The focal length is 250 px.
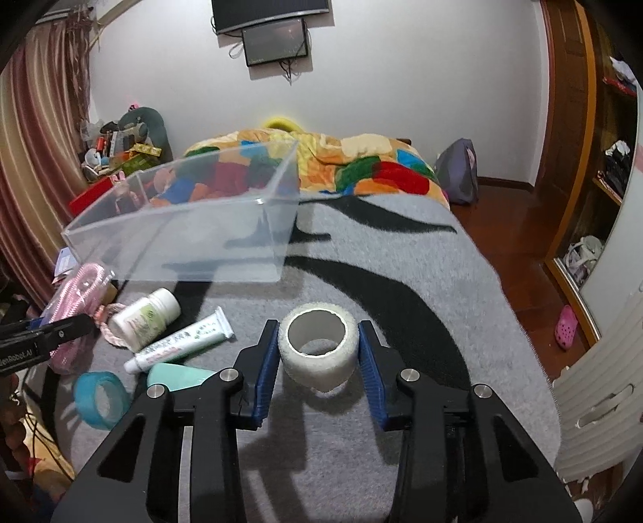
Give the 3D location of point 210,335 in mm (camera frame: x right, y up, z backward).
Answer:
(-67, -44, -144)

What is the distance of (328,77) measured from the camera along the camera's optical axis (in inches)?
49.13

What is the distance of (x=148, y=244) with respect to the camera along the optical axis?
0.170 m

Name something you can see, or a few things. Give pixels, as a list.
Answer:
- clear bin (181,237)

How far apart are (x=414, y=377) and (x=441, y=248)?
15.4 cm

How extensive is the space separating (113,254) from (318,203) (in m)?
0.231

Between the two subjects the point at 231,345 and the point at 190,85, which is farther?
the point at 190,85

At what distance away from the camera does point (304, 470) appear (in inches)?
3.47

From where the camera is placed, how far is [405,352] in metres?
0.130

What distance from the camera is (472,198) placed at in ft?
4.562

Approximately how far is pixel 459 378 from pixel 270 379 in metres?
0.105

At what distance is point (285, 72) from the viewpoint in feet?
4.022

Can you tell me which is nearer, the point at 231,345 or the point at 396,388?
the point at 396,388

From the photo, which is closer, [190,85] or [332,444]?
[332,444]

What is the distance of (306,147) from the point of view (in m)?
0.784

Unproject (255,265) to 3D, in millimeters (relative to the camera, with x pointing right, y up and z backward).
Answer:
(-45, 1, -179)

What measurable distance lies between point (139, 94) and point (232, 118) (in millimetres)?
855
